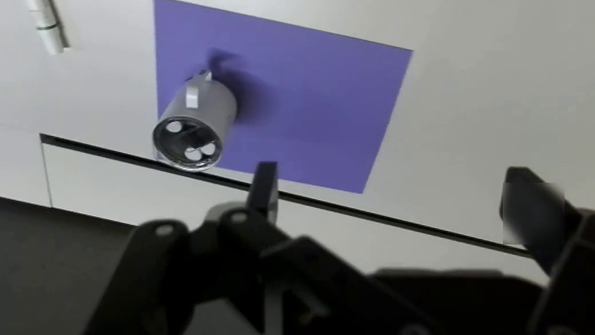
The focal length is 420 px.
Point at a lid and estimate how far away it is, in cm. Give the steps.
Pixel: (188, 142)
Edge pixels: (153, 131), (219, 155)
Apparent size = sqrt((219 - 153)**2 + (155 - 131)**2) = 70 px
Physical size ~ 8.4 cm
Distance from the camera = focal length * physical size / apparent size = 420 * 8.4 / 70 = 50.4 cm
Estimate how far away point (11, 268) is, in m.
0.69
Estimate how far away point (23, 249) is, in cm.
71.2
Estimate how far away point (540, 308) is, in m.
0.07
